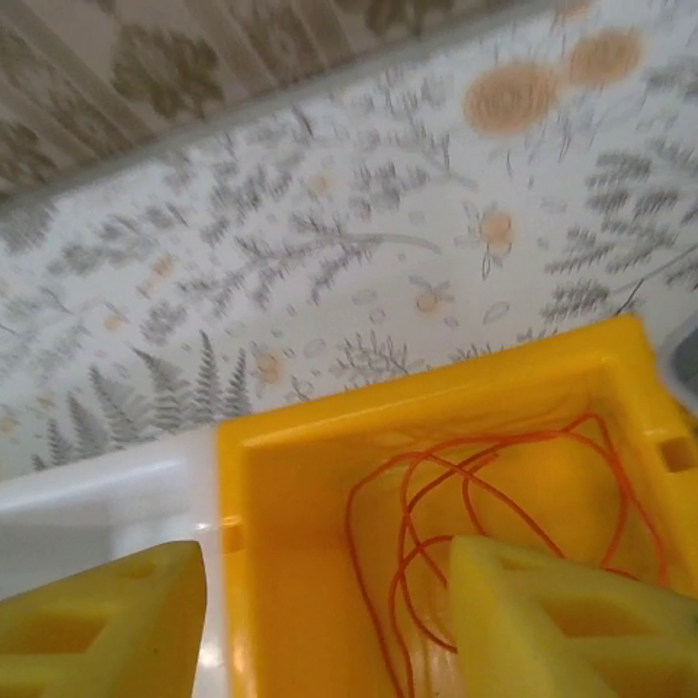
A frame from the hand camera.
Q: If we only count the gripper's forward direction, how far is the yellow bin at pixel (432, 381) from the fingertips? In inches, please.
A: Something like 2.6 in.
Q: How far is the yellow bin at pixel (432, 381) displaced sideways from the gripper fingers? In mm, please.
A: It's 30 mm to the right.
